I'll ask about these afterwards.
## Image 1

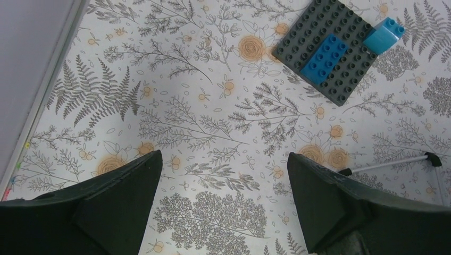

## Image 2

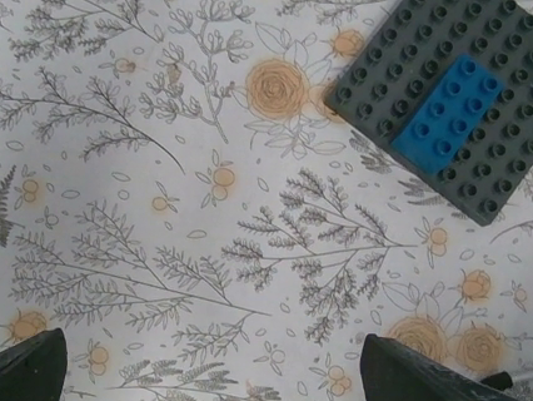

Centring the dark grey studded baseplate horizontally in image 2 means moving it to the left.
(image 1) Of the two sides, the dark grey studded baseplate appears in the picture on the right.
